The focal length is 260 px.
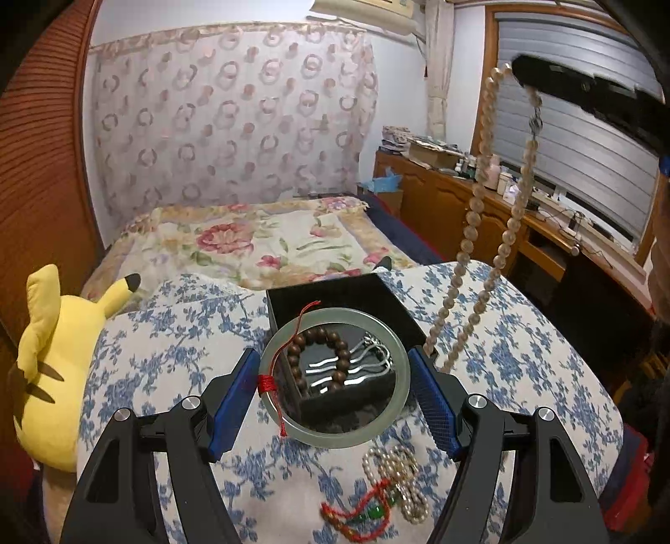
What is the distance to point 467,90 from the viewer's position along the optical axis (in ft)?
4.656

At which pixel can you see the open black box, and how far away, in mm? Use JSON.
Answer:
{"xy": [289, 301], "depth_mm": 272}

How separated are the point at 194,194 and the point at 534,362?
2.165 meters

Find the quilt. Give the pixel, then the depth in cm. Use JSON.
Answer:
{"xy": [147, 377], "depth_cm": 21.0}

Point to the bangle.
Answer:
[335,435]

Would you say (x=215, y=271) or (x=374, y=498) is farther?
(x=215, y=271)

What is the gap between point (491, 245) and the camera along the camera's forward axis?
4.189 feet

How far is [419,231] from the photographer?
1834mm

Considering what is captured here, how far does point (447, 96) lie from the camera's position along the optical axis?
63.44 inches

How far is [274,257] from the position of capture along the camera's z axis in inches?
36.67

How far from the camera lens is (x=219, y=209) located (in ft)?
4.059

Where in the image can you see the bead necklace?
(469, 234)

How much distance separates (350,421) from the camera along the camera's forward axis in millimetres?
212

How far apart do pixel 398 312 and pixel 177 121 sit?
2017 mm

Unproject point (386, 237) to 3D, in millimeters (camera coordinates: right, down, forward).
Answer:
(236, -215, 1154)

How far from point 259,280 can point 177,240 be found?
51.1 cm

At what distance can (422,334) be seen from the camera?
0.229 meters

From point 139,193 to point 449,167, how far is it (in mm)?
2370

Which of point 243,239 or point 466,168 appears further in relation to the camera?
point 466,168

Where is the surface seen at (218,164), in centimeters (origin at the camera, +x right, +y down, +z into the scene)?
(-88.7, -91.9, 167.5)

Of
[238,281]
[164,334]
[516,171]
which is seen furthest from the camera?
[516,171]
